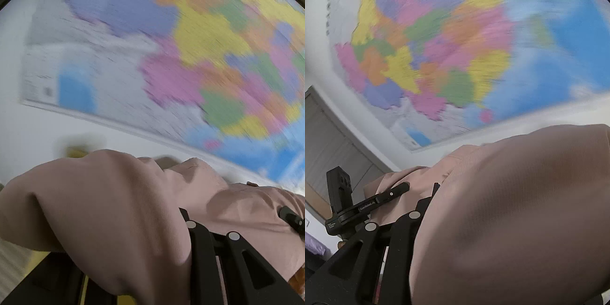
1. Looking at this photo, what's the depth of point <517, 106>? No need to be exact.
23 centimetres.
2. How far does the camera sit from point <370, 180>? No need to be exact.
118 centimetres.
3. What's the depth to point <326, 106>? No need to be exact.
94 centimetres.
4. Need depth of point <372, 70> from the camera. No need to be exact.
32 centimetres.
